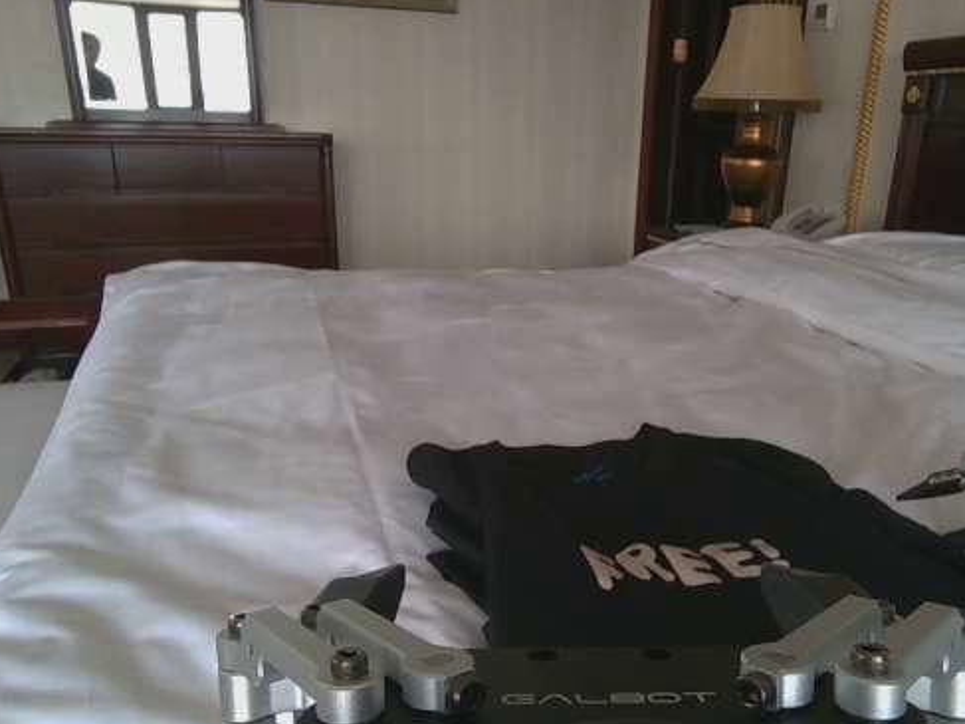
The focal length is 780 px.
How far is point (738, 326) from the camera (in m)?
1.30
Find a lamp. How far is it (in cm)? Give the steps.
Location: (757, 78)
Edge pixels: (736, 6), (773, 181)
Span in pixels = √((773 − 736)² + (181 − 6)²) = 179 px
Real span ≈ 57.8 cm
Depth = focal length × real span ÷ span in pixels = 780 × 57.8 ÷ 179 = 251.9 cm
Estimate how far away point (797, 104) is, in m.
2.58
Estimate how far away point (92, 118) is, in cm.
302.9
